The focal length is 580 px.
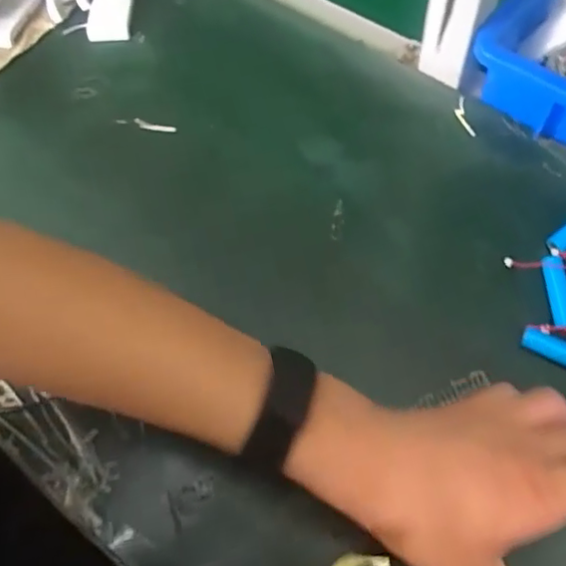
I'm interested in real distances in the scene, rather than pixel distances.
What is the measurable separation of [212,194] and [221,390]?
0.215 meters

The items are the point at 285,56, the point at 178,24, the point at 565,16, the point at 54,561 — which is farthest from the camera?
the point at 54,561

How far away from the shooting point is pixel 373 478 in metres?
0.281

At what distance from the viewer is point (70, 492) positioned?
1.254ft

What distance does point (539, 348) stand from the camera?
37.9 centimetres

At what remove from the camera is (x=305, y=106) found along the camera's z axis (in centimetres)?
46.6

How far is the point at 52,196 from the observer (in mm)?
480

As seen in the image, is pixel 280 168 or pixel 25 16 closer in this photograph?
pixel 280 168

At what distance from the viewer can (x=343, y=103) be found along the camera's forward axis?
0.462 meters

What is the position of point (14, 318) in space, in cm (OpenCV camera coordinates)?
(-12.2, 1.3, 28.6)

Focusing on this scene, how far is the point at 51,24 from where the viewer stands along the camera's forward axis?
565mm

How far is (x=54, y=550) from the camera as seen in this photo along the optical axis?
0.636m

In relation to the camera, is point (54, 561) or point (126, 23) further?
point (54, 561)

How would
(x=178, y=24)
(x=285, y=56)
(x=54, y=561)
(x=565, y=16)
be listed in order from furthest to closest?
(x=54, y=561) > (x=178, y=24) > (x=285, y=56) > (x=565, y=16)

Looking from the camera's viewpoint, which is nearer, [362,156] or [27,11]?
[362,156]

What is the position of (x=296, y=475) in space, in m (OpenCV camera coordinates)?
(0.008, 0.085, 0.289)

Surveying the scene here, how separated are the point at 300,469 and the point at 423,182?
0.846 ft

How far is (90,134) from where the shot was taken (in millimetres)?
504

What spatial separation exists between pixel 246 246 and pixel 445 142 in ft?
0.600

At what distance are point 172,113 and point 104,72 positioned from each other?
97mm

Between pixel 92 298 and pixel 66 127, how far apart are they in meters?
0.275

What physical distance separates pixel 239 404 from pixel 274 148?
0.782 feet

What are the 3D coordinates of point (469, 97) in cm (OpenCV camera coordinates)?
(15.7, -15.6, 45.9)
